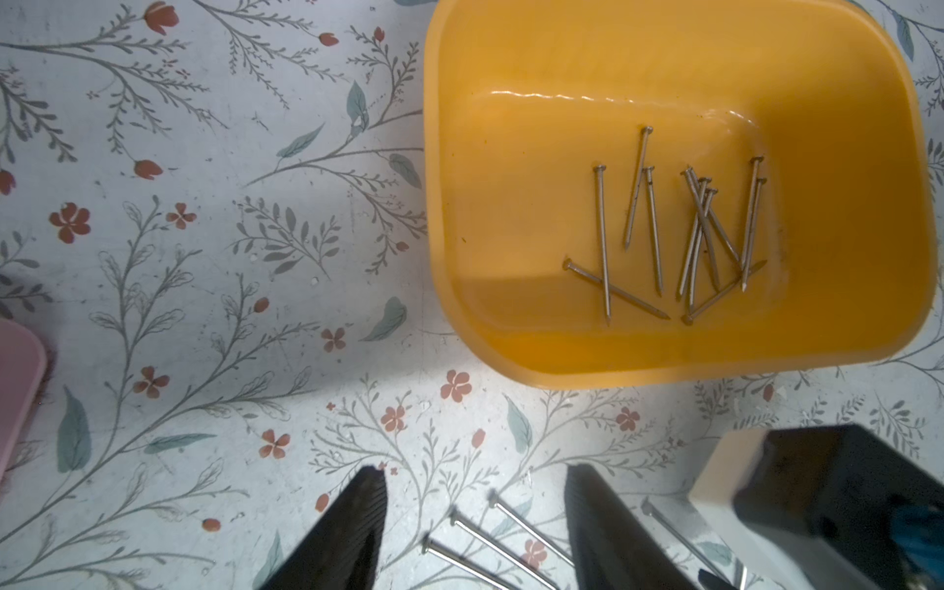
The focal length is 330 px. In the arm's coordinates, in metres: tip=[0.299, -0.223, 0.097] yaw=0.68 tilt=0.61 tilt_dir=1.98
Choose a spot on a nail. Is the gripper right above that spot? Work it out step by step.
Nail: pixel (621, 293)
Where the gripper would land: (442, 414)
Error right in the picture: about 0.104 m
Error up in the picture: about 0.061 m
Picture right, in the arm's axes = (cos(yaw), sin(yaw)) = (cos(0.68), sin(0.68)) = (0.778, 0.629)
Picture up, in the arm's axes = (-sin(yaw), cos(yaw)) = (-0.629, 0.778)
Move = error right * picture right + error up * picture up = 0.104 * (0.778, 0.629) + 0.061 * (-0.629, 0.778) = (0.043, 0.113) m
Goal = tip + move = (0.299, -0.223) + (0.043, 0.113) = (0.342, -0.110) m
Length of the move = sqrt(0.043^2 + 0.113^2) = 0.121 m
Lined up (within 0.02 m)? 0.121 >= 0.02, so no
